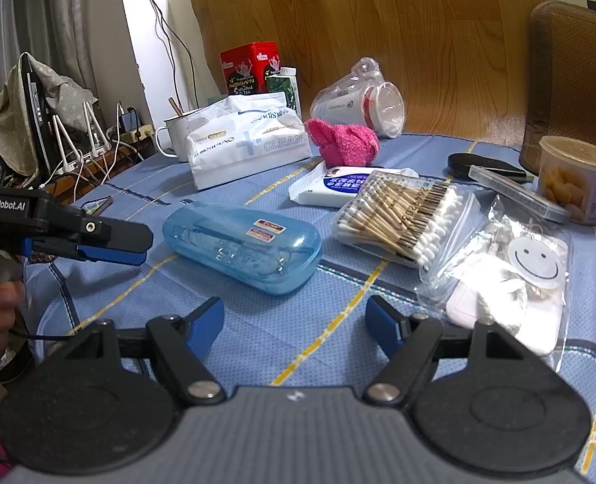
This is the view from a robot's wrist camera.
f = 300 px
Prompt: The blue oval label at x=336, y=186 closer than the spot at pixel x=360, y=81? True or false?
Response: True

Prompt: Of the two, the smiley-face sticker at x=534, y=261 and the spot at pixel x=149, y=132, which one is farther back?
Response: spot at pixel x=149, y=132

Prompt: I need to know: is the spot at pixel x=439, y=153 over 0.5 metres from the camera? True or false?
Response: False

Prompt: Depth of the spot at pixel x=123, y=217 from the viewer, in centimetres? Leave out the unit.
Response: 35

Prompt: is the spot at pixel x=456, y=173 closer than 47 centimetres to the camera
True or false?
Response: True

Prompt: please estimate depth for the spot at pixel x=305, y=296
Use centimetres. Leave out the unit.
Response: 18

